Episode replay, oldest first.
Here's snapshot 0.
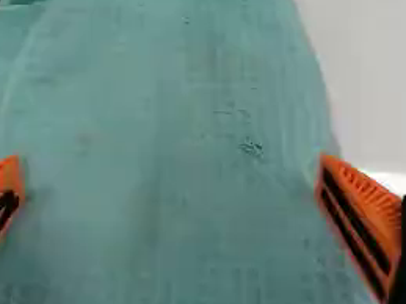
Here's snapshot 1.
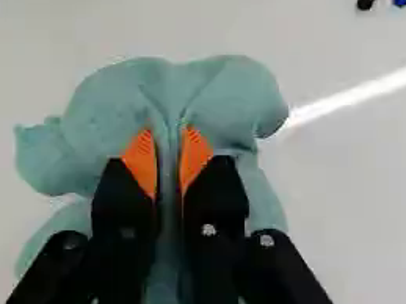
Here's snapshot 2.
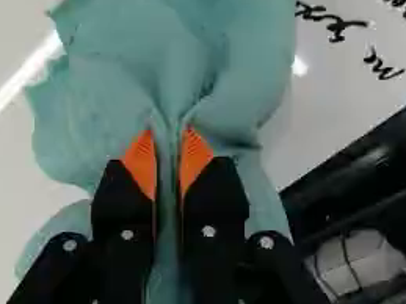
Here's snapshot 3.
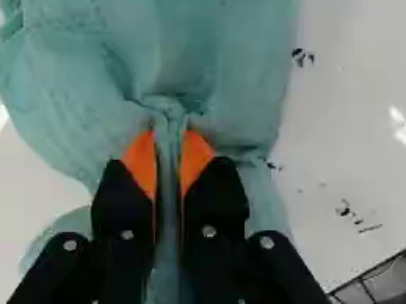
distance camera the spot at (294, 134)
It's roughly 8.6 in from the lens.

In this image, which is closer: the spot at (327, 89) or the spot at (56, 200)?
That's the spot at (327, 89).

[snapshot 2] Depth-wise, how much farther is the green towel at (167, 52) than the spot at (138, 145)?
It's 1.4 in deeper.

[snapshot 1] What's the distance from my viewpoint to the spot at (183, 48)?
About 16.8 in from the camera.

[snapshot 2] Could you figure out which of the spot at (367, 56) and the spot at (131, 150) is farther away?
The spot at (367, 56), by depth.

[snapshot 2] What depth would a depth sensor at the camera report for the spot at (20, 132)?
Its depth is about 13.2 in.

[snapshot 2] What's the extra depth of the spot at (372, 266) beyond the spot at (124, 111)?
18.1 in behind.

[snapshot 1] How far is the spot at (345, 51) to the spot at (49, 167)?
That's roughly 14.7 in.

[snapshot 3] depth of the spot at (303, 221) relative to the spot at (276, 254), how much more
The spot at (303, 221) is farther by 4.5 in.

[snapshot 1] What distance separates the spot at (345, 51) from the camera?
17.4 in from the camera.

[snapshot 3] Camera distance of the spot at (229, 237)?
Roughly 5.4 in from the viewpoint.

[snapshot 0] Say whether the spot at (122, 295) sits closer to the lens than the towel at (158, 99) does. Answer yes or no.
Yes.

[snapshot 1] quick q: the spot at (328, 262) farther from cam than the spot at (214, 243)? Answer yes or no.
Yes.

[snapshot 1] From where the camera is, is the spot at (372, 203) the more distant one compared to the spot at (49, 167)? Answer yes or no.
Yes.

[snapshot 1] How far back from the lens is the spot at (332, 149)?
Depth: 15.2 in.

